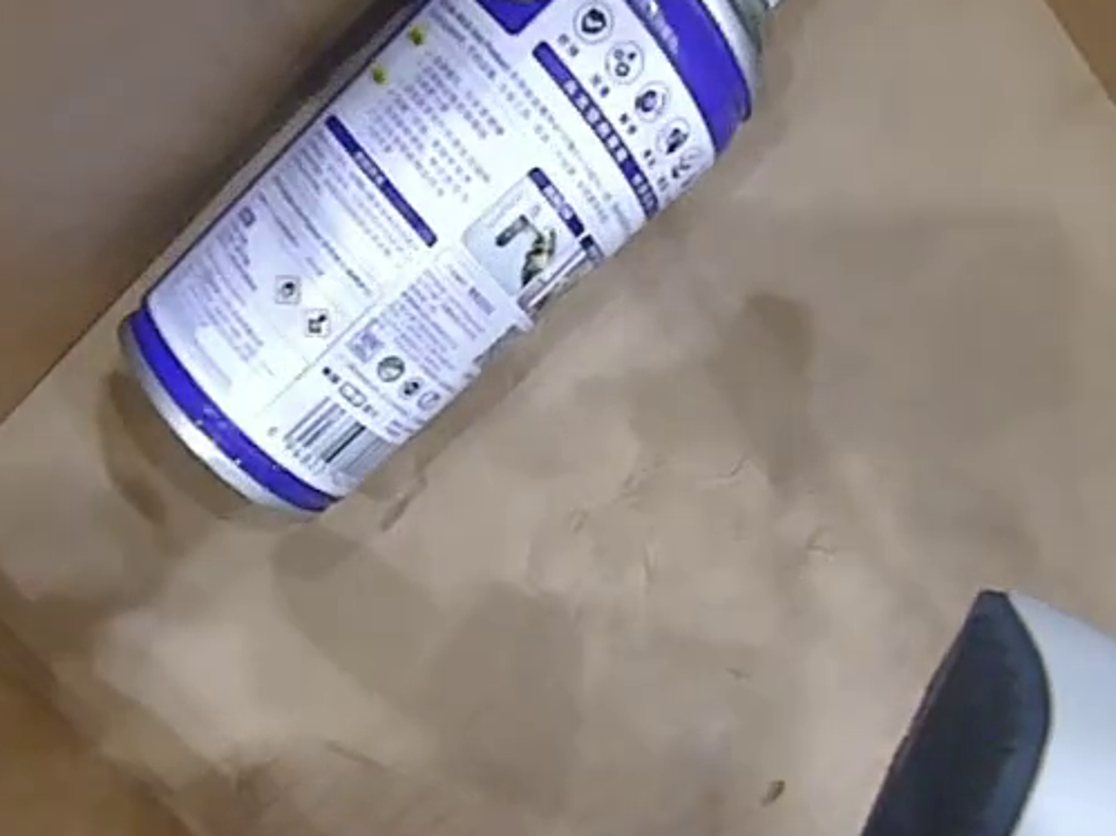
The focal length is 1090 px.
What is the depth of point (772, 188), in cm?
18.3
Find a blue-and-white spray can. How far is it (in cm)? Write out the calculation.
Pixel: (455, 179)
Edges: (369, 31), (596, 265)
Size in pixels = sqrt((596 - 369)**2 + (265 - 31)**2) = 326 px
Real size ~ 4.8 cm
Depth = focal length * real size / size in pixels = 1090 * 4.8 / 326 = 16.0 cm
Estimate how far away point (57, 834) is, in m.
0.207
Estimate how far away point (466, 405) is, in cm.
20.0
